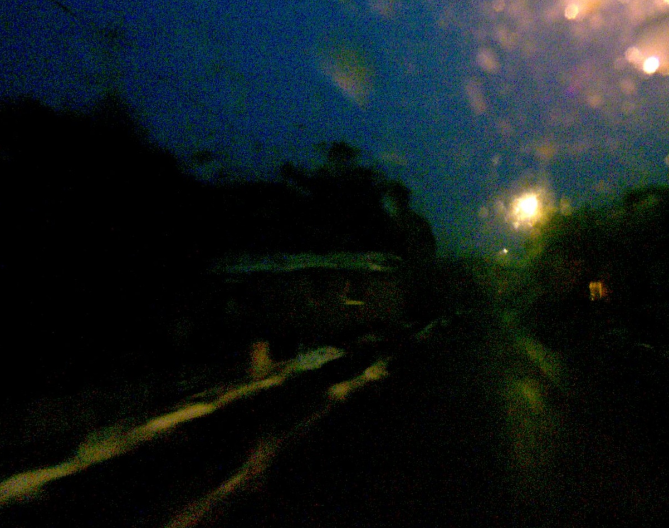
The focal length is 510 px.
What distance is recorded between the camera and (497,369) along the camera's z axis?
35.3ft

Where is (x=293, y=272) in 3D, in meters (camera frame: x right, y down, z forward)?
(-1.49, 0.41, 21.06)

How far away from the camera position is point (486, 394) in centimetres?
803

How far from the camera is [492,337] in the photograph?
1891 cm

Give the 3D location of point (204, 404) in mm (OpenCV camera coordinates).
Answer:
(-1750, 1983, 7462)

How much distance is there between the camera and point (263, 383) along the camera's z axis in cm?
941

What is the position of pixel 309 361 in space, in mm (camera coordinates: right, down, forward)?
(-655, 2837, 14856)

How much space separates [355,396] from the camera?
344 inches

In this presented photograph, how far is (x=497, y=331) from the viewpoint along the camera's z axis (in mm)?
22181

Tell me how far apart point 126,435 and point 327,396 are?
130 inches

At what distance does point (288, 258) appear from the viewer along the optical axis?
21965 mm

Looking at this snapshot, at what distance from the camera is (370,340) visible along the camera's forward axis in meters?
19.7

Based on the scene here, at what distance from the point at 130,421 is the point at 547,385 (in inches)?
252

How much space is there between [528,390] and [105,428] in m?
6.12

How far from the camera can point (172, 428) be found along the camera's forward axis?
6635mm
